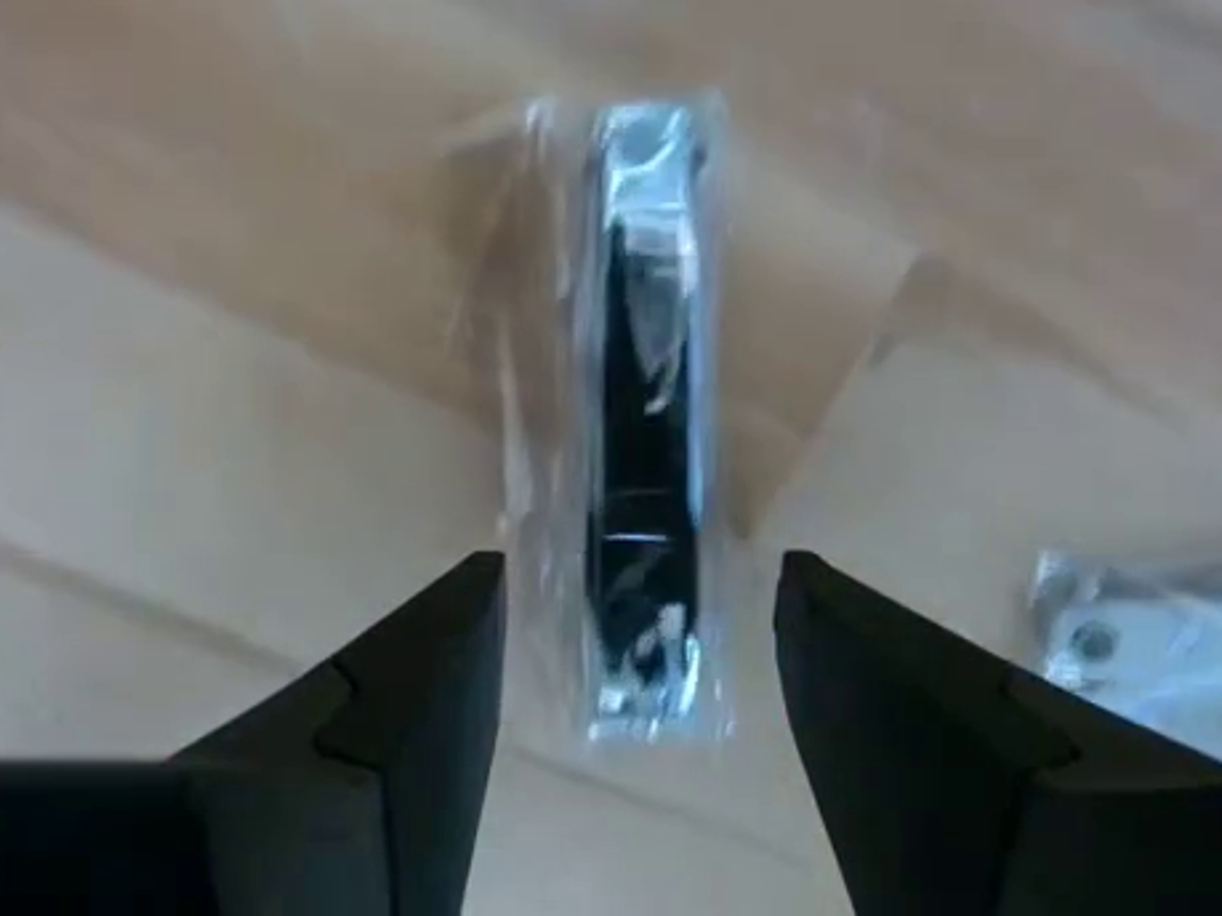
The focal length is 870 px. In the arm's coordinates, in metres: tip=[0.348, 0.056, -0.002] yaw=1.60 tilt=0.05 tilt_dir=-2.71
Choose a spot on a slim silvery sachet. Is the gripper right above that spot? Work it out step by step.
Slim silvery sachet: at (637, 438)
Going straight down, the gripper lands at: (642, 584)
Error right in the image ≈ 0.000 m
Error up in the image ≈ 0.018 m
Image right, in the arm's axes = (cos(yaw), sin(yaw)) = (cos(1.60), sin(1.60)) = (-0.029, 1.000)
Image up, in the arm's axes = (-sin(yaw), cos(yaw)) = (-1.000, -0.029)
Move = error right * image right + error up * image up = 0.000 * (-0.029, 1.000) + 0.018 * (-1.000, -0.029) = (-0.018, -0.001) m
Target = tip + move = (0.348, 0.056) + (-0.018, -0.001) = (0.330, 0.055) m
Length of the move = sqrt((-0.018)^2 + (-0.001)^2) = 0.018 m
Lined up (within 0.02 m)? 0.018 < 0.02, so yes
